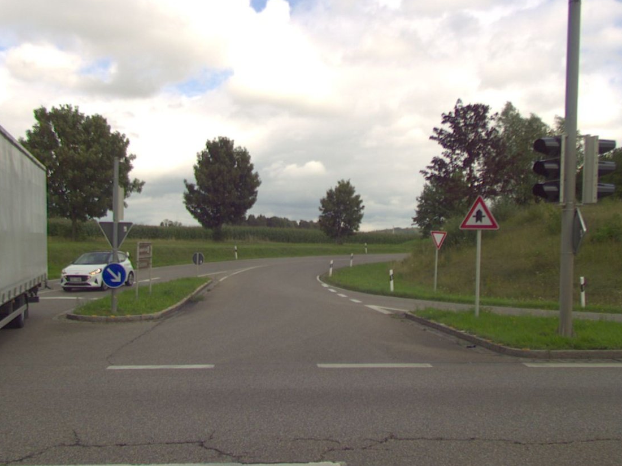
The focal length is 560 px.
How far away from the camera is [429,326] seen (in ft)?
42.2

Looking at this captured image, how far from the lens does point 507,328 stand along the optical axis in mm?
10569

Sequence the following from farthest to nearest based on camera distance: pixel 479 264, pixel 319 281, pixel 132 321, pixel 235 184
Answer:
pixel 235 184, pixel 319 281, pixel 479 264, pixel 132 321

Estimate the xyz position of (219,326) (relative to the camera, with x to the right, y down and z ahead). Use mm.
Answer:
(-2044, 2018, 12391)

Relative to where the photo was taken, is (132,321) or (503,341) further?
(132,321)

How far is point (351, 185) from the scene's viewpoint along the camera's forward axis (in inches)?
2892

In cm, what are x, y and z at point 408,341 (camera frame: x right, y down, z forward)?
(175, 191, 1035)

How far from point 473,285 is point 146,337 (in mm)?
18897

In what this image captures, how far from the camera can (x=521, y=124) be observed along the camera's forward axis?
147 feet

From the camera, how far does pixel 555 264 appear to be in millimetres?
25102

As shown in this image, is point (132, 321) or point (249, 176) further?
point (249, 176)

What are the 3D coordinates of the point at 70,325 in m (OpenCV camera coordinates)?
(-5.30, 1.98, 12.05)

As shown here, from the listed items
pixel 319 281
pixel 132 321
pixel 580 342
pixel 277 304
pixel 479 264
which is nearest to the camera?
pixel 580 342

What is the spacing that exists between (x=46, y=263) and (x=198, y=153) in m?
47.2

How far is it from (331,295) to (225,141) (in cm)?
3751

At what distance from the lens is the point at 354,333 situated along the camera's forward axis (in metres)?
11.4

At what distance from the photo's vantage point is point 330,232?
233 ft

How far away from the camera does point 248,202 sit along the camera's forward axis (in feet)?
189

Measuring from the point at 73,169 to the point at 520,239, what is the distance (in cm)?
3102

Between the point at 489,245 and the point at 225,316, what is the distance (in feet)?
63.5

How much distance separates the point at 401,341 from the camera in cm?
1038

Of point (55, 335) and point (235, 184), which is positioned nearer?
point (55, 335)

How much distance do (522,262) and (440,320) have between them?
15.0m
